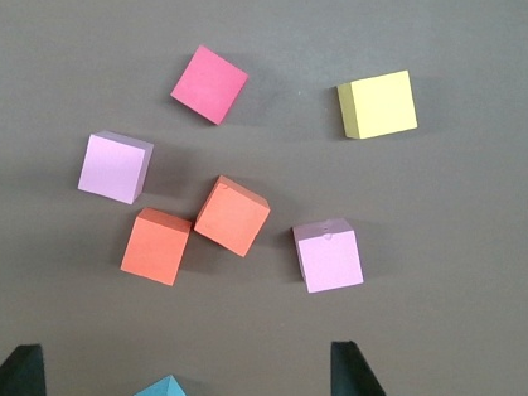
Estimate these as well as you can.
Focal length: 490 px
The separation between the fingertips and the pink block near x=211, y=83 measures 36.5 cm.
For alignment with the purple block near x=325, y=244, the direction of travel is right.
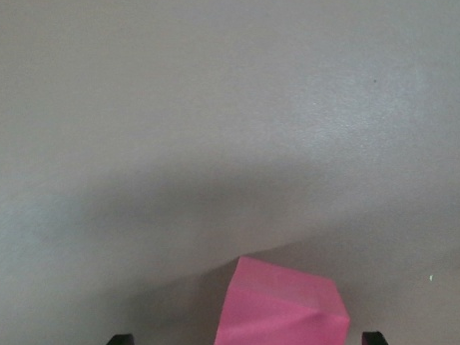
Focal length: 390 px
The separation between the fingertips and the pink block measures 2.4 cm.
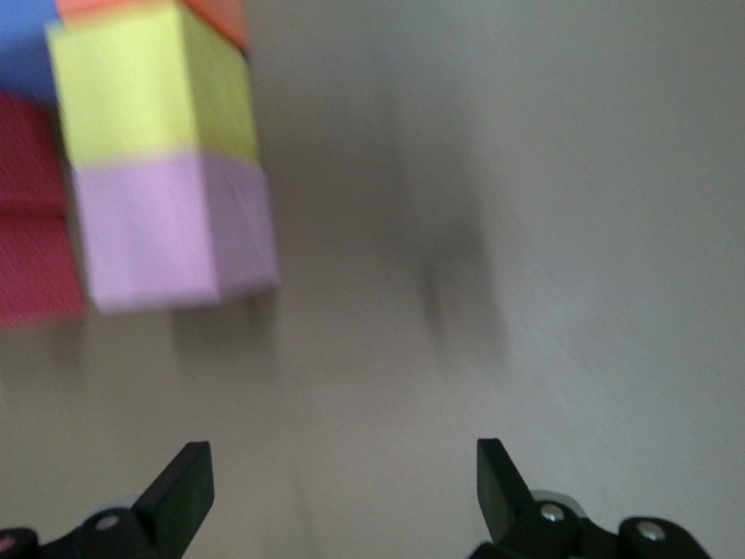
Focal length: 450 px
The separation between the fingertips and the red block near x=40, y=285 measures 20.0 cm.
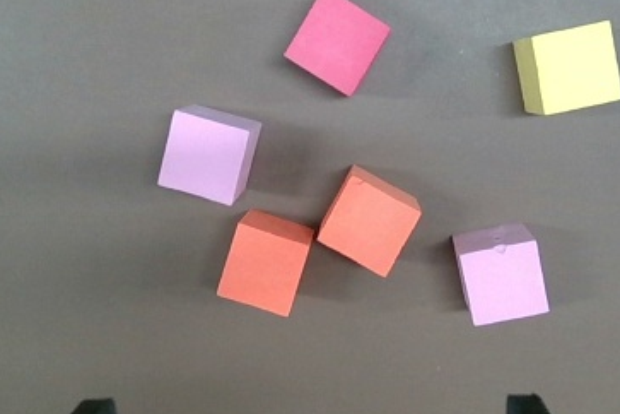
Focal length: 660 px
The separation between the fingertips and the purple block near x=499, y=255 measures 36.6 cm.
